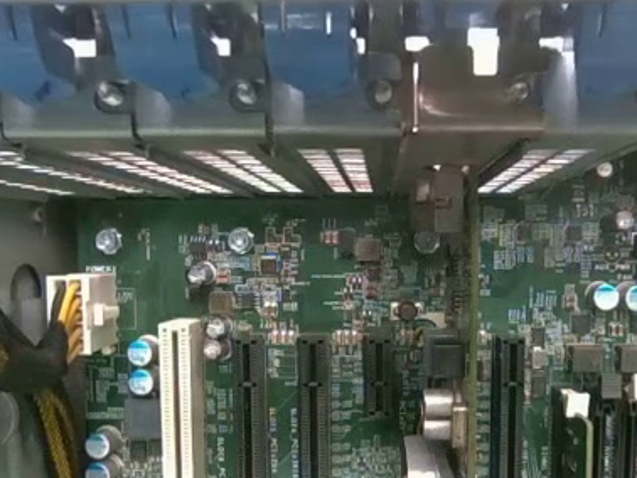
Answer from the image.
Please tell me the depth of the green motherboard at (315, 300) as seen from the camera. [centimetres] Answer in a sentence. That's 21.2 centimetres.
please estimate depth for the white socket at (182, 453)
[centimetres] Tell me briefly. Looks like 20.4 centimetres.
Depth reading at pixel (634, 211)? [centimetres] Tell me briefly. Approximately 20.1 centimetres.
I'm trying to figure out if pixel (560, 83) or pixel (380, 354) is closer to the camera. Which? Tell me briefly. Looks like pixel (560, 83).
